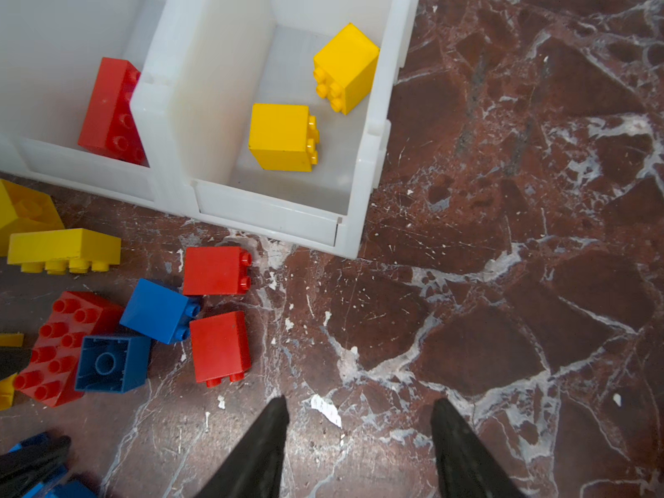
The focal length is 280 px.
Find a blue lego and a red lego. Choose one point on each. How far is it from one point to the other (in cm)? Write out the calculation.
Blue lego: at (159, 313), depth ≈ 19.3 cm
Red lego: at (220, 350), depth ≈ 18.9 cm
Difference across the image ≈ 4.9 cm
Depth difference = 19.3 - 18.9 = 0.4 cm
Total distance = √(difference across the image² + depth difference²) = √(4.9² + 0.4²) = 4.9 cm
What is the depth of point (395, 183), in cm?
22.1
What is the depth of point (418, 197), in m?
0.219
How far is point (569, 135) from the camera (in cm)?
22.5
